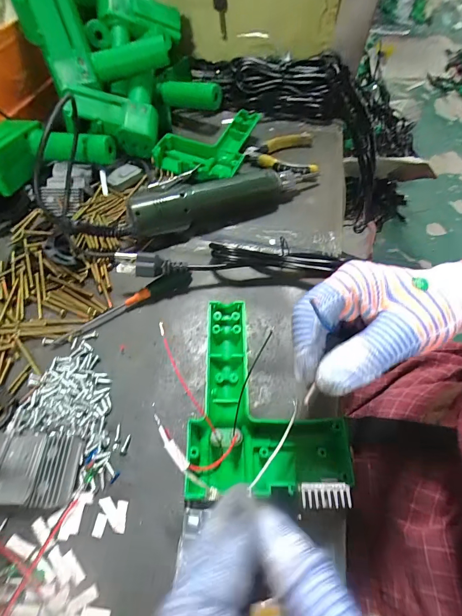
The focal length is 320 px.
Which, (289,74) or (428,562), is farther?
(289,74)

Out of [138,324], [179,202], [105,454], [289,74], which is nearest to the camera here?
[105,454]

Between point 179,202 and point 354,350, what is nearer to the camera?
point 354,350

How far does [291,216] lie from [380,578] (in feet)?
1.278

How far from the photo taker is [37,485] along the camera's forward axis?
0.757ft

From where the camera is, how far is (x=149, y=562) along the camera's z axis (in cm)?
21.6

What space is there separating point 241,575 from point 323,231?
0.353m

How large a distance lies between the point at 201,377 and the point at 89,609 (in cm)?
16.8

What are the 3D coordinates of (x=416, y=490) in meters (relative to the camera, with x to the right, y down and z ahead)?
(0.164, 0.161, 0.285)

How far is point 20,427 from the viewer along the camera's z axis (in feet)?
0.846

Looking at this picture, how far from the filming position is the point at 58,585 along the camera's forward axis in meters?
0.210

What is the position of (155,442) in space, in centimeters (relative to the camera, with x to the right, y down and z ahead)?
(-6.1, 10.9, 26.0)

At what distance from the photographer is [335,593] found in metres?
0.121

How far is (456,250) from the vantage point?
4.726 ft

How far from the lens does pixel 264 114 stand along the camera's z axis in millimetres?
535

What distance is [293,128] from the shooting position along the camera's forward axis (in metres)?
0.535

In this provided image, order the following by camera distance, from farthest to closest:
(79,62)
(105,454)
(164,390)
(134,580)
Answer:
1. (79,62)
2. (164,390)
3. (105,454)
4. (134,580)

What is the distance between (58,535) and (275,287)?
0.906ft

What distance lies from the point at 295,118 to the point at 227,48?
0.198m

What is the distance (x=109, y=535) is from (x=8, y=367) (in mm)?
171

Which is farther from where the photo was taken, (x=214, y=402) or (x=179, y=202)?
(x=179, y=202)

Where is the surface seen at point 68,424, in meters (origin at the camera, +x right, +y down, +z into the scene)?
(-0.131, 0.094, 0.259)

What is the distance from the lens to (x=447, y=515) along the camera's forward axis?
261mm
